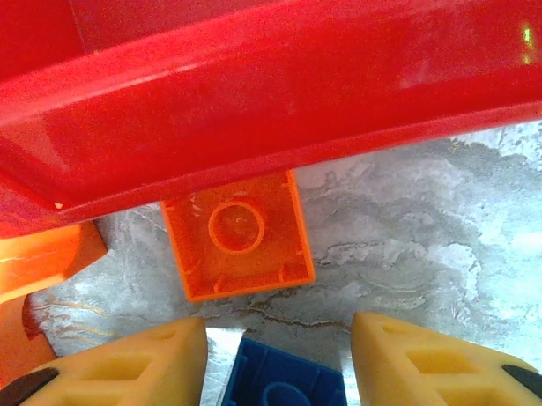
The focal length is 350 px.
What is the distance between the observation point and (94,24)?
8.6 cm

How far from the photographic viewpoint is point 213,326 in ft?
0.331

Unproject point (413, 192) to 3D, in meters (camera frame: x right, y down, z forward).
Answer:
(0.037, -0.003, 0.087)

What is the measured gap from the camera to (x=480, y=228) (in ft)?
0.287

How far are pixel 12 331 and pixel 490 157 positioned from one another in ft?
0.444

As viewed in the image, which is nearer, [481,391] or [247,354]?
[481,391]

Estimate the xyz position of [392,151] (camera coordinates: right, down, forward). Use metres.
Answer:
(0.030, -0.013, 0.086)

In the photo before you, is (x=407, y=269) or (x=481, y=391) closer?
(x=481, y=391)

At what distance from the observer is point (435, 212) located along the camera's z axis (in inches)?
3.45

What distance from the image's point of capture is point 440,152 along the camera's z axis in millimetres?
85

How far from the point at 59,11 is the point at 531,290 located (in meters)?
0.140

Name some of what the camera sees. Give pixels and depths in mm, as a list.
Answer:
- square orange brick (238,234): 86 mm
- dark blue block (280,386): 95 mm

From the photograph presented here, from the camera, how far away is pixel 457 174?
0.280 feet

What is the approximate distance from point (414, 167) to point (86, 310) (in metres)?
0.102

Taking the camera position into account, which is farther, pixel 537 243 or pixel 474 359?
pixel 537 243

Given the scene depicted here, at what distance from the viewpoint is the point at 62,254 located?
3.44 inches

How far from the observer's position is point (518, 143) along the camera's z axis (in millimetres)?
82
